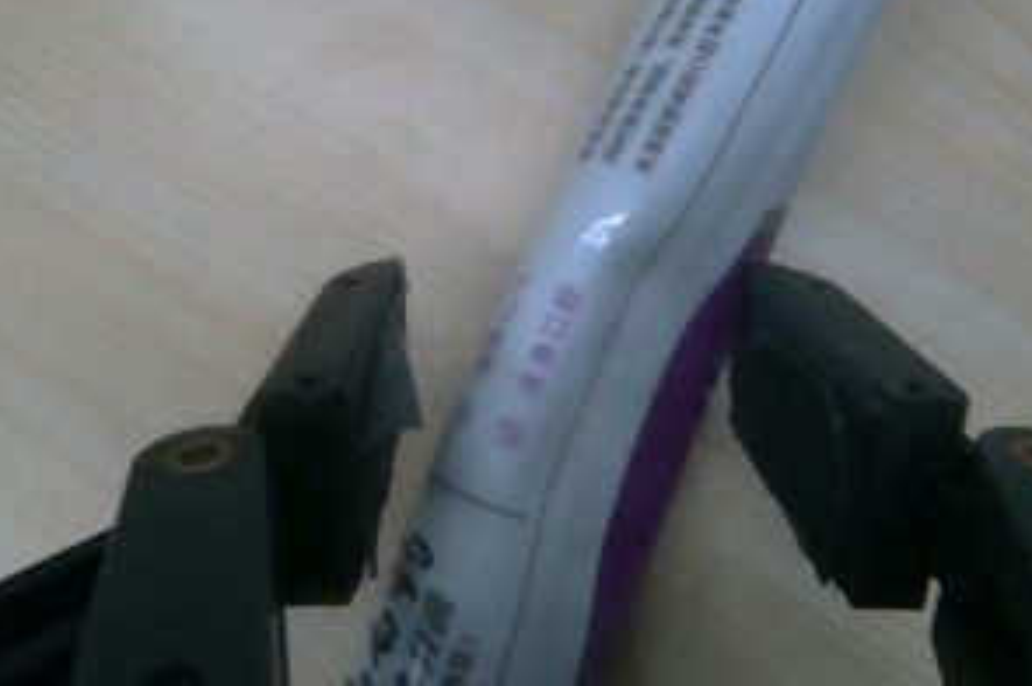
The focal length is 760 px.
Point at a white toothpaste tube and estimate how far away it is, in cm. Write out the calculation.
Pixel: (526, 547)
Opposite edges: (547, 219), (736, 301)
Size in the image = sqrt((736 - 547)^2 + (301 - 219)^2) = 206 px
Physical size ≈ 2.7 cm
Distance = focal length * physical size / size in the image = 760 * 2.7 / 206 = 10.0 cm
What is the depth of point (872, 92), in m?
0.131
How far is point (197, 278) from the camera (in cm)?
12.2
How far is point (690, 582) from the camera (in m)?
0.118
